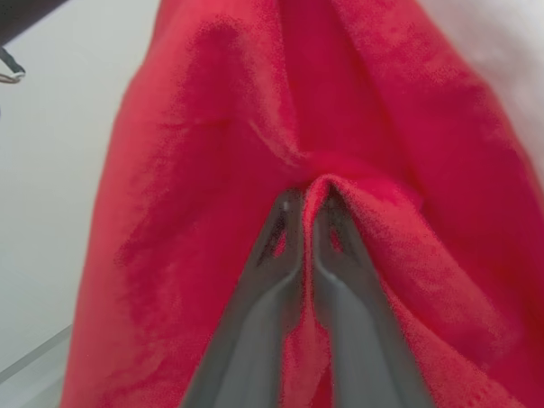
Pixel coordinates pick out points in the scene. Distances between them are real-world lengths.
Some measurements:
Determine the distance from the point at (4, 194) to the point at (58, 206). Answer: Approximately 6.7 centimetres.
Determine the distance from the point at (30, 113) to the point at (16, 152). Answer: Approximately 5.6 centimetres.
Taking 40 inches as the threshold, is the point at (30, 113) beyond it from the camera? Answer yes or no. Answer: No.
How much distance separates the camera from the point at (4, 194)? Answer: Approximately 61.8 centimetres.
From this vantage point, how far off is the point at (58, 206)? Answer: Approximately 64.4 centimetres.
